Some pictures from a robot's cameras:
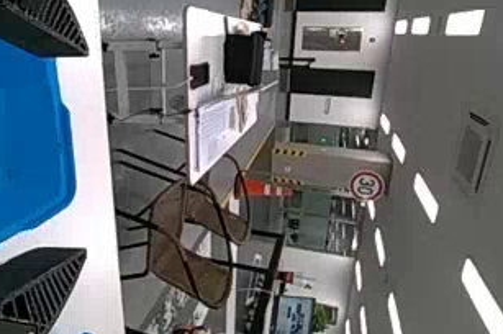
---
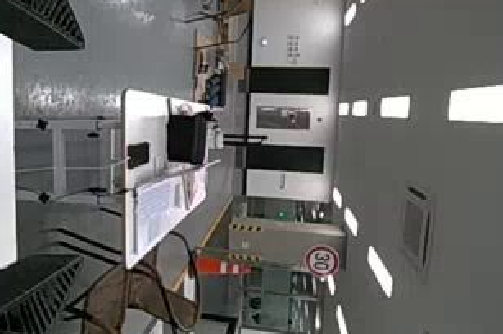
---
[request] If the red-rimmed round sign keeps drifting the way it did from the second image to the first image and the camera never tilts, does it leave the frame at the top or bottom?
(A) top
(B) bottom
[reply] A
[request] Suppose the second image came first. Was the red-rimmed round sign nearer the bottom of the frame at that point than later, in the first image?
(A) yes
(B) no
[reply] A
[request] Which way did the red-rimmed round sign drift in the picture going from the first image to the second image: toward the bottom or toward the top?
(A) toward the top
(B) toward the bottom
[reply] B
